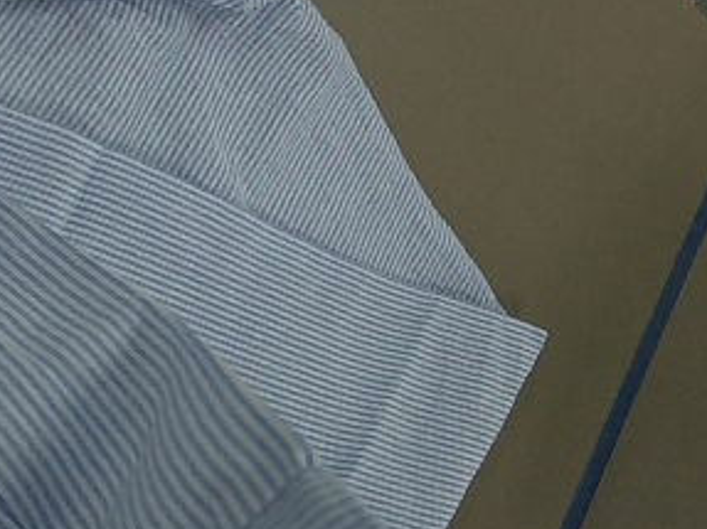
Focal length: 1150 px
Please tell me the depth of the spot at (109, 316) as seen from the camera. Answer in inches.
11.6
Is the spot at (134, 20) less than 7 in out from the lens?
No
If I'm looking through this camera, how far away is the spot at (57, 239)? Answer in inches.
11.9
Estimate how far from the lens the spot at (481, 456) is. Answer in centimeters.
43.7
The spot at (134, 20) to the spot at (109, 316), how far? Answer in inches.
4.6
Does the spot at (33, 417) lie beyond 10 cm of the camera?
Yes
